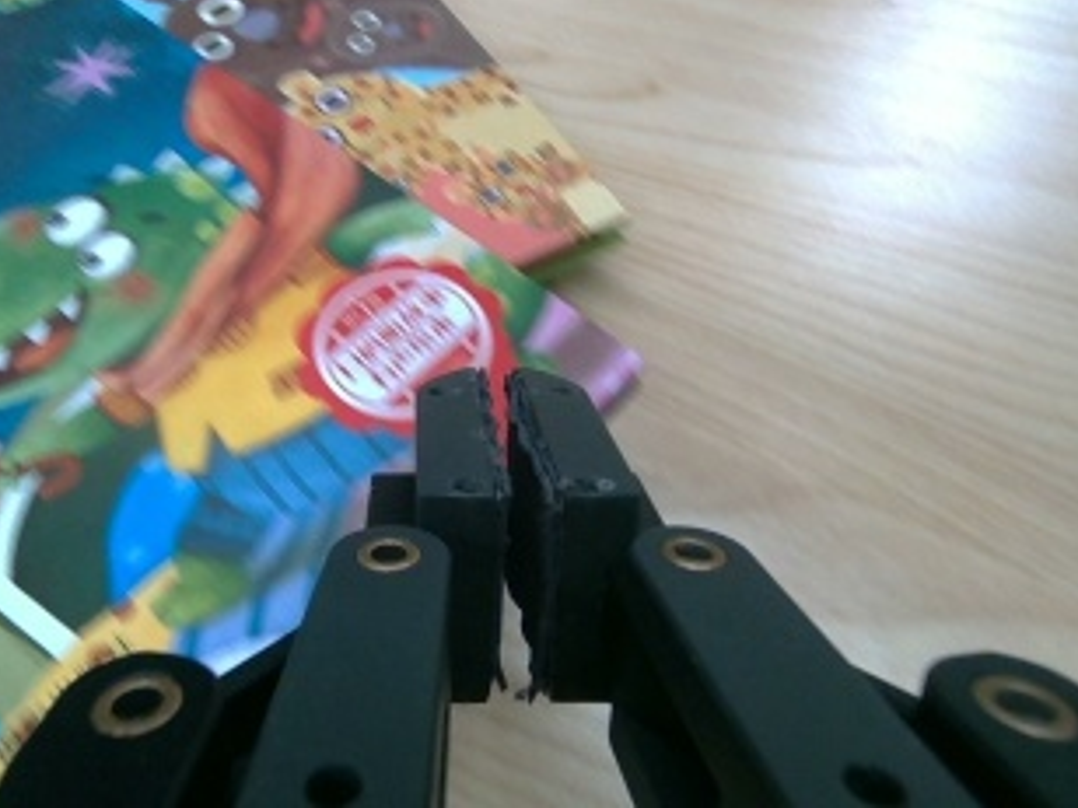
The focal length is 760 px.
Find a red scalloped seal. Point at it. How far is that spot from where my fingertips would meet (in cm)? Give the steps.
Where the fingertips would meet: at (492, 432), depth: about 11.2 cm
Red scalloped seal: at (404, 327), depth: about 13.6 cm
Forward = object depth - fingertip depth = 13.6 - 11.2 = 2.4 cm
Right of the fingertips: about -1.4 cm
Down from the fingertips: about -1.7 cm
Distance = sqrt(forward^2 + right^2 + down^2) = sqrt(2.4^2 + (-1.4)^2 + (-1.7)^2) = 3.3 cm
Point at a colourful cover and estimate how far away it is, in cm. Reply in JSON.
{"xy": [348, 43], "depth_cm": 19.3}
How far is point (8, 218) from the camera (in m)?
0.157
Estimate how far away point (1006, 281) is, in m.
0.164
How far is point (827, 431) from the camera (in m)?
0.150
